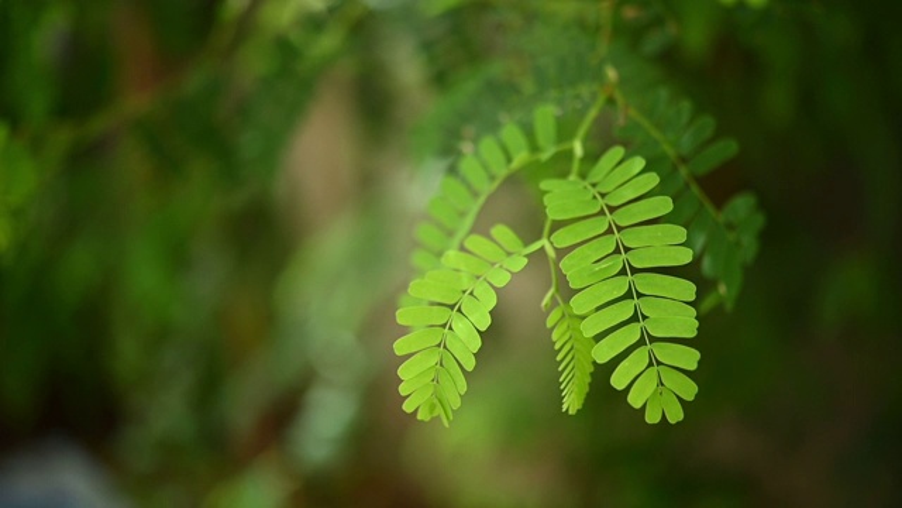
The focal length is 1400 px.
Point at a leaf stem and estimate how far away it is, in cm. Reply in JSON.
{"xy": [670, 154], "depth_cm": 29.0}
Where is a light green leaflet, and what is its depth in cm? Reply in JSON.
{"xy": [627, 280], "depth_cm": 24.9}
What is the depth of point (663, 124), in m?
0.30
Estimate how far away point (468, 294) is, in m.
0.26
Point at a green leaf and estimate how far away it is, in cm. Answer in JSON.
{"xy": [660, 257], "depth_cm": 25.0}
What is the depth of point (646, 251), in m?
0.25
